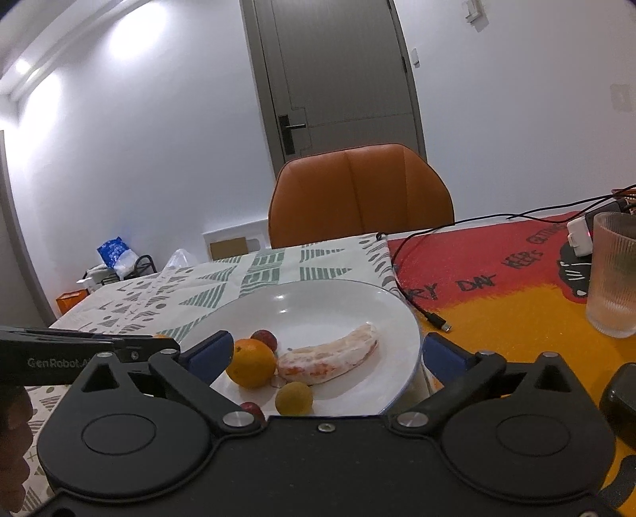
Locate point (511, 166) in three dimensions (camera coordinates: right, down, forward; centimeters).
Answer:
(60.2, -31.3, 79.3)

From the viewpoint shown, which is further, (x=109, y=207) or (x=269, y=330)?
(x=109, y=207)

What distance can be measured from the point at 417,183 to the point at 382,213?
125 mm

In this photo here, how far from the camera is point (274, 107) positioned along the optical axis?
4.884ft

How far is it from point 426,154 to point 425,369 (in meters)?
1.618

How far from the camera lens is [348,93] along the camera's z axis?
146.0 centimetres

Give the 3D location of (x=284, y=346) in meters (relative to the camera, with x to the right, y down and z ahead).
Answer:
(-0.039, 0.078, 0.265)

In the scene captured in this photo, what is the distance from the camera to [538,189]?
0.680 meters

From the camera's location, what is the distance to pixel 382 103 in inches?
58.24

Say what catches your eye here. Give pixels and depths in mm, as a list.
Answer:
- yellow-green fruit [294,399]: 182 mm

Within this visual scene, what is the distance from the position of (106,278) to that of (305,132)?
1708 mm

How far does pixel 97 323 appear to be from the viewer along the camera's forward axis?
0.384 meters

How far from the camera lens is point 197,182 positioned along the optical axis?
163.5cm

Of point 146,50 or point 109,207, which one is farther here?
point 109,207

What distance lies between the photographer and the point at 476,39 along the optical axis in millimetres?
695

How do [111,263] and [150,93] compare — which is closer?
[150,93]

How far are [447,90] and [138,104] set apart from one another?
70.67 inches

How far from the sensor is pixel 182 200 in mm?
1671
